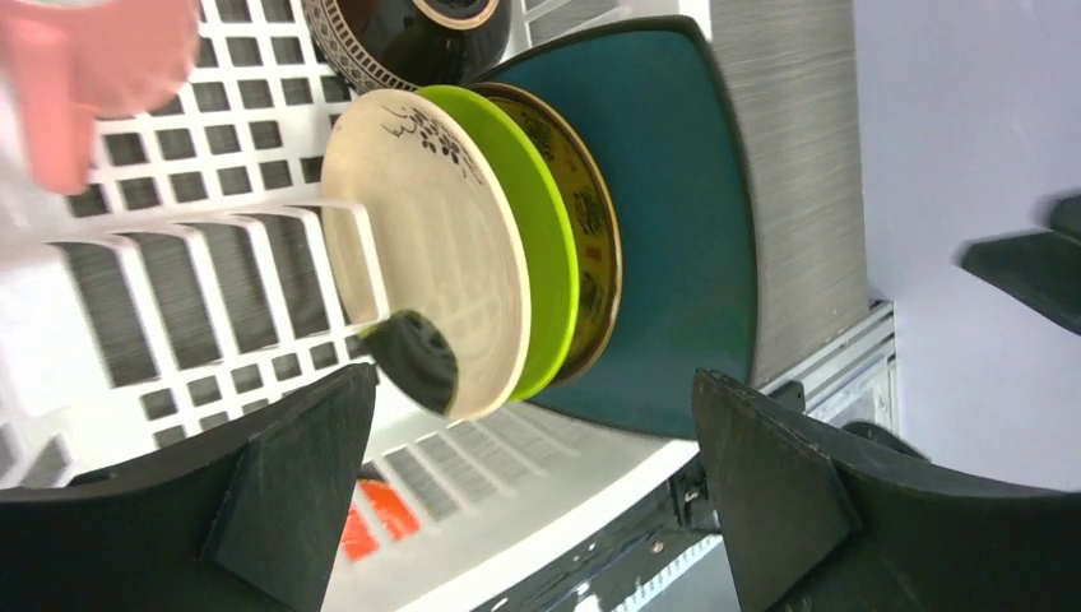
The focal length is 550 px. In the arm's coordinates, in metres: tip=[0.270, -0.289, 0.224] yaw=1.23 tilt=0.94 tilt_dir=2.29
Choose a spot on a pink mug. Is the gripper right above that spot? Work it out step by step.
Pink mug: pixel (96, 54)
Spot straight below the gripper: (350, 318)
Error right in the image ~ -0.095 m
Error up in the image ~ 0.096 m
Image right, in the arm's axes = (cos(yaw), sin(yaw)) = (cos(1.23), sin(1.23)) = (0.334, 0.942)
Image up, in the arm's axes = (-sin(yaw), cos(yaw)) = (-0.942, 0.334)
Move = error right * image right + error up * image up = -0.095 * (0.334, 0.942) + 0.096 * (-0.942, 0.334) = (-0.122, -0.057) m
Goal = tip + move = (0.270, -0.289) + (-0.122, -0.057) = (0.148, -0.346) m
Length of the move = sqrt((-0.122)**2 + (-0.057)**2) = 0.135 m
Lined up (within 0.02 m)? 0.135 >= 0.02, so no
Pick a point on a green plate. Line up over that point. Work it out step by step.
Green plate: pixel (519, 166)
Spot straight below the gripper: (350, 318)
Error right in the image ~ 0.034 m
Error up in the image ~ 0.067 m
Image right, in the arm's axes = (cos(yaw), sin(yaw)) = (cos(1.23), sin(1.23)) = (0.334, 0.942)
Image up, in the arm's axes = (-sin(yaw), cos(yaw)) = (-0.942, 0.334)
Move = error right * image right + error up * image up = 0.034 * (0.334, 0.942) + 0.067 * (-0.942, 0.334) = (-0.052, 0.054) m
Goal = tip + move = (0.270, -0.289) + (-0.052, 0.054) = (0.218, -0.235) m
Length of the move = sqrt((-0.052)**2 + 0.054**2) = 0.075 m
Lined up already (within 0.02 m)? 0.075 >= 0.02, so no
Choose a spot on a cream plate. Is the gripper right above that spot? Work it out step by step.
Cream plate: pixel (407, 166)
Spot straight below the gripper: (350, 318)
Error right in the image ~ 0.012 m
Error up in the image ~ 0.073 m
Image right, in the arm's axes = (cos(yaw), sin(yaw)) = (cos(1.23), sin(1.23)) = (0.334, 0.942)
Image up, in the arm's axes = (-sin(yaw), cos(yaw)) = (-0.942, 0.334)
Move = error right * image right + error up * image up = 0.012 * (0.334, 0.942) + 0.073 * (-0.942, 0.334) = (-0.065, 0.036) m
Goal = tip + move = (0.270, -0.289) + (-0.065, 0.036) = (0.205, -0.253) m
Length of the move = sqrt((-0.065)**2 + 0.036**2) = 0.074 m
Lined up (within 0.02 m)? 0.074 >= 0.02, so no
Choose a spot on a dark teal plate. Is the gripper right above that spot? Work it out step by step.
Dark teal plate: pixel (629, 79)
Spot straight below the gripper: (350, 318)
Error right in the image ~ 0.075 m
Error up in the image ~ 0.102 m
Image right, in the arm's axes = (cos(yaw), sin(yaw)) = (cos(1.23), sin(1.23)) = (0.334, 0.942)
Image up, in the arm's axes = (-sin(yaw), cos(yaw)) = (-0.942, 0.334)
Move = error right * image right + error up * image up = 0.075 * (0.334, 0.942) + 0.102 * (-0.942, 0.334) = (-0.071, 0.105) m
Goal = tip + move = (0.270, -0.289) + (-0.071, 0.105) = (0.199, -0.184) m
Length of the move = sqrt((-0.071)**2 + 0.105**2) = 0.127 m
Lined up (within 0.02 m)? 0.127 >= 0.02, so no
